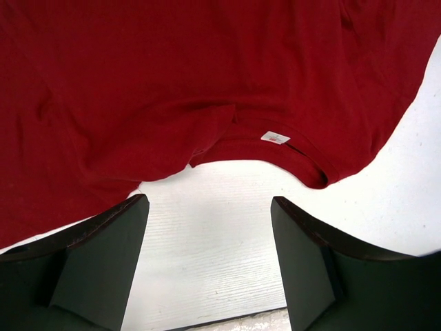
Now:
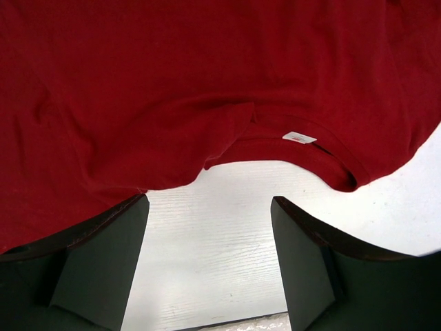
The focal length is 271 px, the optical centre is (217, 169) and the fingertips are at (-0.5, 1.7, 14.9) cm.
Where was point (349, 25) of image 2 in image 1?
[313, 44]
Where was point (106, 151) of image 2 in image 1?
[102, 147]
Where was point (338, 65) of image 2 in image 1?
[306, 77]
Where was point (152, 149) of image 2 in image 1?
[146, 143]
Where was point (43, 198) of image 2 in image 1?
[38, 192]
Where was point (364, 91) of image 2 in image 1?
[329, 99]
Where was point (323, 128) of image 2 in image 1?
[296, 131]
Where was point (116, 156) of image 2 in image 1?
[112, 150]
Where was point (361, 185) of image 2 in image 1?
[331, 183]
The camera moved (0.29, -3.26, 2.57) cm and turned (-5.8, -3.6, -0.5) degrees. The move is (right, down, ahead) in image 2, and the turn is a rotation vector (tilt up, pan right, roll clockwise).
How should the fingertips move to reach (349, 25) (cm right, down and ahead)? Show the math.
Match in image 1: (313, 44)
Lens distortion: small
Without the rotation = (313, 44) rotated by (5.8, 3.6, 0.5) degrees = (340, 6)
Shift in y = 6 - 25 = -19 px
Pixels from centre = 6 - 169 = -163 px
Depth = (focal length * move down - pixels from centre * move ahead) / shift = (271 * (-3.26) - (-163) * 2.57) / (-19) = (-883.46 - (-418.91)) / (-19) = -464.55 / (-19) = 24.4 cm
Right of the camera ~ 12.1 cm
Down from the camera ~ -13.2 cm
From the fingertips = (right, down, depth) - fingertips = (12.1, -13.2, 24.4) - (-0.5, 1.7, 14.9) = (12.6, -14.9, 9.5) cm
Between the fingers? no
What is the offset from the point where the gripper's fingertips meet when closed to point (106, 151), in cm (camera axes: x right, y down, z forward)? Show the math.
Match in image 1: (102, 147)
Lens distortion: small
Without the rotation = (102, 147) rotated by (5.8, 3.6, 0.5) degrees = (121, 119)
Shift in y = 119 - 151 = -32 px
Pixels from centre = 119 - 169 = -50 px
Depth = (focal length * move down - pixels from centre * move ahead) / shift = (271 * (-3.26) - (-50) * 2.57) / (-32) = (-883.46 - (-128.5)) / (-32) = -754.96 / (-32) = 23.6 cm
Right of the camera = (x - centre x) * depth / focal length = (106 - 217) * 23.6 / 271 = -9.7 cm
Down from the camera = (y - centre y) * depth / focal length = (151 - 169) * 23.6 / 271 = -1.6 cm
From the fingertips = (right, down, depth) - fingertips = (-9.7, -1.6, 23.6) - (-0.5, 1.7, 14.9) = (-9.2, -3.3, 8.7) cm
Between the fingers? no
